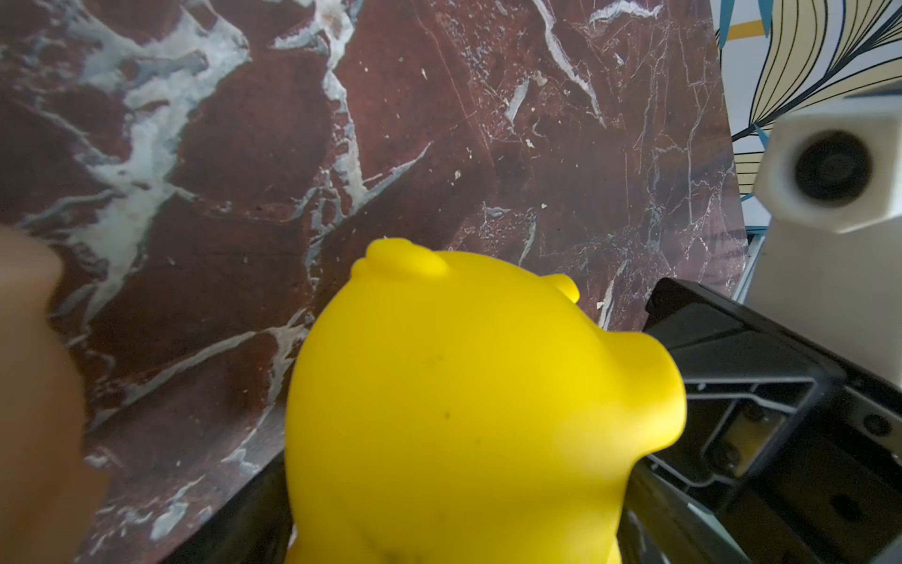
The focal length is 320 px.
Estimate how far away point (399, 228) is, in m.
0.164
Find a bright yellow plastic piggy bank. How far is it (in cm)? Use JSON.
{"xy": [458, 371], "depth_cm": 6.6}
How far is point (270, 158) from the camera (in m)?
0.131
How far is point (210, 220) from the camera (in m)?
0.121
